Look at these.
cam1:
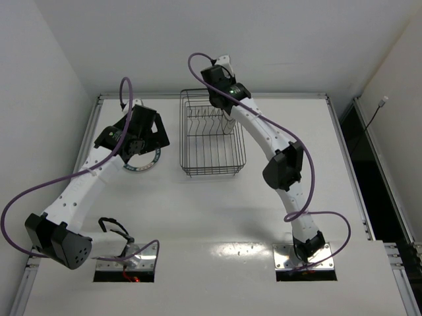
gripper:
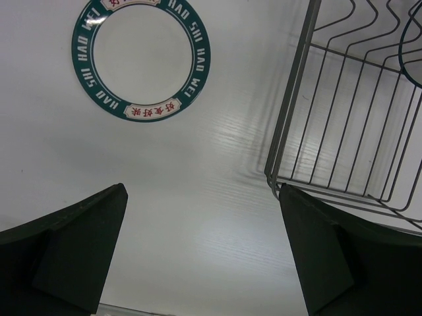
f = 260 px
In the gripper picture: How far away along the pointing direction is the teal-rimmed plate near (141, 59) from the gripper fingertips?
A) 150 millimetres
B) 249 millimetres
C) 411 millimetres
B)
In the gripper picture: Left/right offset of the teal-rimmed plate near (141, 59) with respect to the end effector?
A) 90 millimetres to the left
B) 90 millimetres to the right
A)
